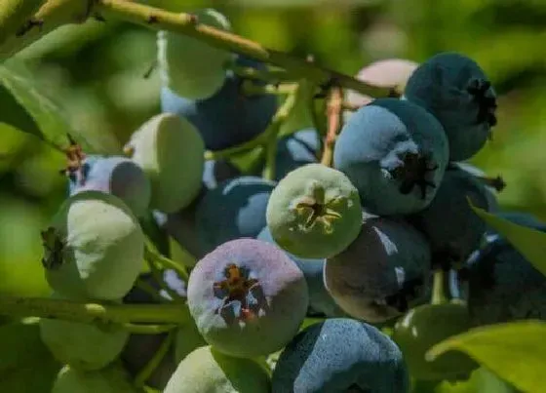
Taking depth into account, the blueberry at x=247, y=297 and the fruit stem at x=332, y=123 are 3 cm apart.
The depth of the pale green unripe berry at x=93, y=248 is 22 cm.
Looking through the camera, the fruit stem at x=332, y=123 is about 23 cm away.
For pixel x=178, y=243 versus pixel x=220, y=293, the deeper object is pixel x=178, y=243.
From the lens, the blueberry at x=247, y=297 is about 21 cm away.
In camera coordinates, pixel x=482, y=269 has a depth of 24 cm.
The depth of pixel x=228, y=65 is 25 cm.
